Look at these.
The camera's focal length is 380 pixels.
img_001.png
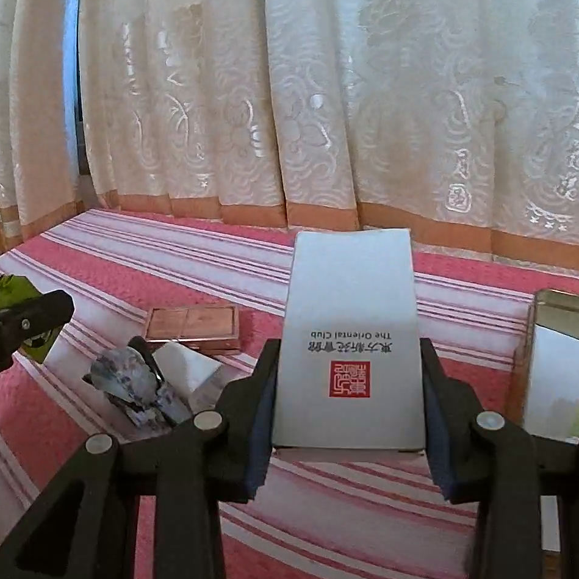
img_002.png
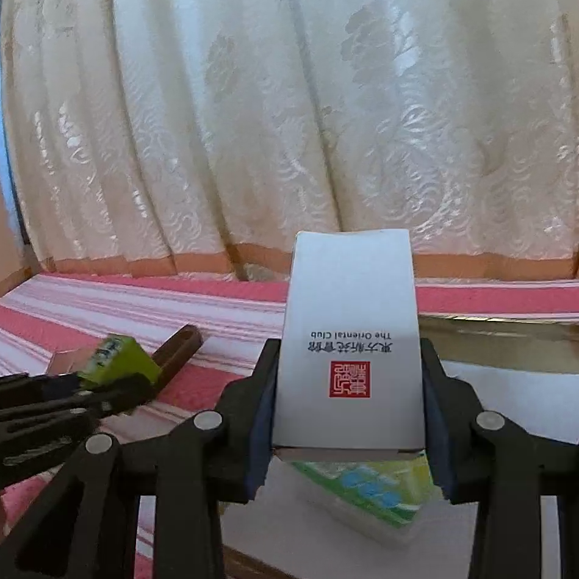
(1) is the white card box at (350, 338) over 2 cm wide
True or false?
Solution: true
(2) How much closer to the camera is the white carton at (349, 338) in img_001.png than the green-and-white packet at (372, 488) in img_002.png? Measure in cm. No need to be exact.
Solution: 5
